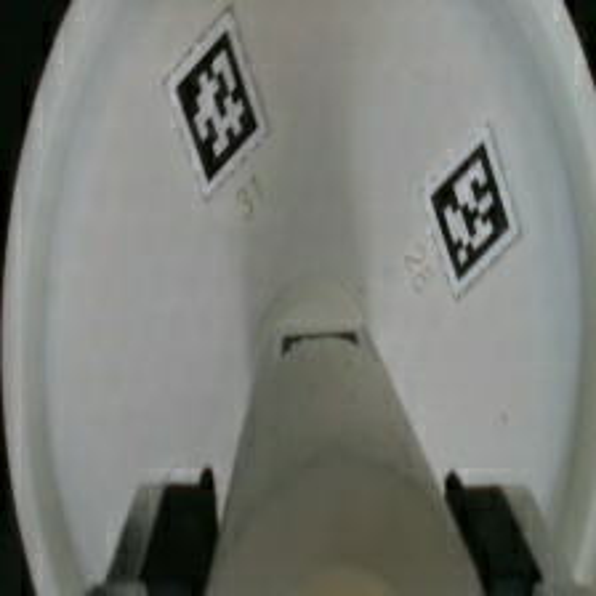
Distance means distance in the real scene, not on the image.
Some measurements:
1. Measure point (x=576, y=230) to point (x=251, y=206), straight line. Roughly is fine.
Around 11 centimeters
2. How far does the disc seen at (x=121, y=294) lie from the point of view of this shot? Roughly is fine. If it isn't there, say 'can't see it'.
Around 15 centimeters
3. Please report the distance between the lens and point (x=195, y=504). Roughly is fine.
Around 8 centimeters
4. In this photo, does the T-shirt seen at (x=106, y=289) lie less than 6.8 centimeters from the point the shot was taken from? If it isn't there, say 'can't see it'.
can't see it
